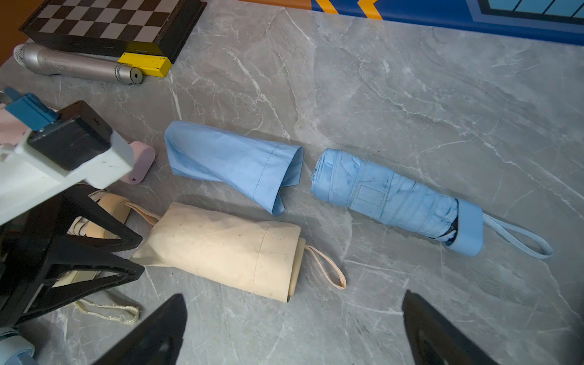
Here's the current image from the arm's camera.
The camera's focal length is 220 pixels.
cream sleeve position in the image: (222, 247)
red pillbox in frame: NO
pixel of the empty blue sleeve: (231, 164)
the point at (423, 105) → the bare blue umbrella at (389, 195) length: 6.4 in
